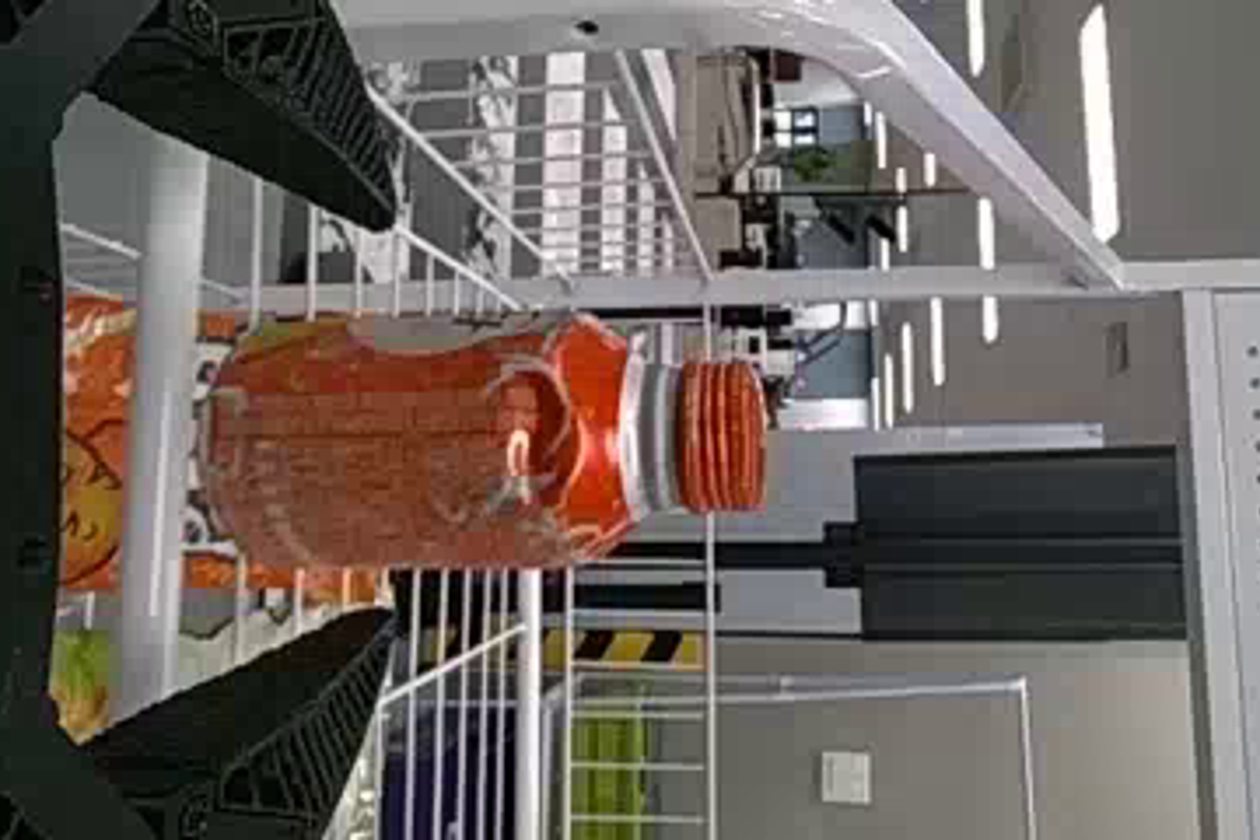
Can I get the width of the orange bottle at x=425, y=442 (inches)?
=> 2.2 in wide.
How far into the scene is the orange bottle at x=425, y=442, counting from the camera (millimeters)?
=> 165 mm.
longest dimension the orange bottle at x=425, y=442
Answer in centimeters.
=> My estimate is 12.8 cm.
